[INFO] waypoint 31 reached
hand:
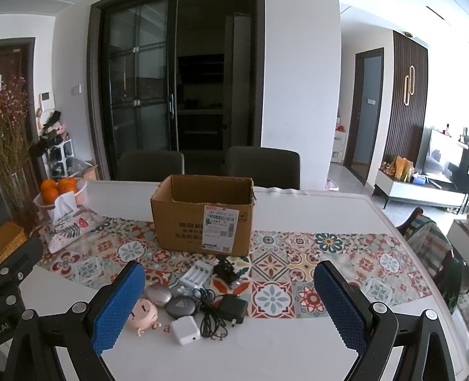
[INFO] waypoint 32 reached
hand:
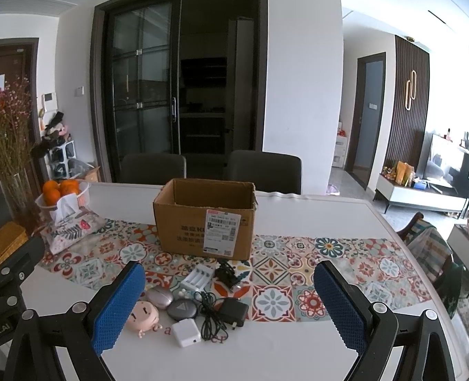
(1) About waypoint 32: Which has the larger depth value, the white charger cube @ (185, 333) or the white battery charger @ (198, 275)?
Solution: The white battery charger.
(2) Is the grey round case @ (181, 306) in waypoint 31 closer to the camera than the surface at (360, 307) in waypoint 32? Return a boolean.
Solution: False
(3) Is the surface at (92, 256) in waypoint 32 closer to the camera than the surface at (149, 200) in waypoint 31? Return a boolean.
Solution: True
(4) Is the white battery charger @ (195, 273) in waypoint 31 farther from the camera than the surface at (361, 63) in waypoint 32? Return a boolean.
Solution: False
